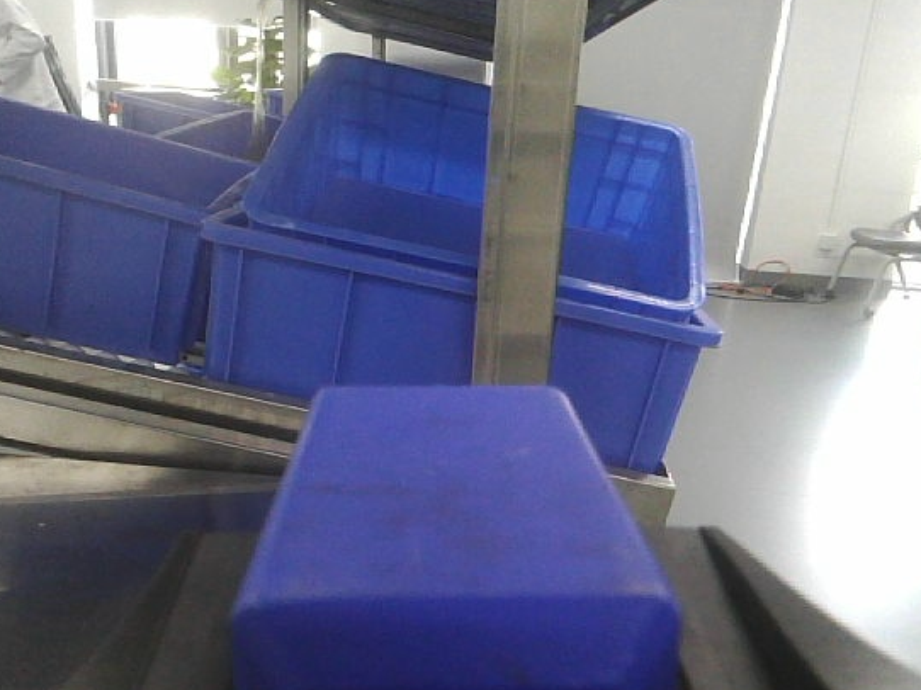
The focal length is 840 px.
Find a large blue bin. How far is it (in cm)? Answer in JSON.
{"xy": [456, 622], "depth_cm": 7.2}
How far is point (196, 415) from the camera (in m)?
0.771
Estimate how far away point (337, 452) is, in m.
0.096
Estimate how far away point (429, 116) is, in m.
0.984
